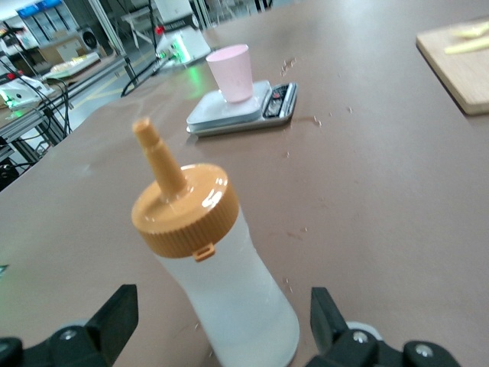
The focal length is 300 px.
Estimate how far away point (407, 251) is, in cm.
26.0
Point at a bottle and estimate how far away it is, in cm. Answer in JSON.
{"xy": [187, 215], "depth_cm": 12.8}
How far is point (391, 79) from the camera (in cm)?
52.7
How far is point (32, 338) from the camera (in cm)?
30.6
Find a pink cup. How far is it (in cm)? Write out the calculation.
Location: (230, 64)
Opposite edges: (225, 47), (242, 100)
Span in the image = sqrt((242 - 225)**2 + (100 - 47)**2) = 56 px
Real span ~ 10.0 cm
Depth = focal length * real span / span in the image = 300 * 10.0 / 56 = 53.6 cm
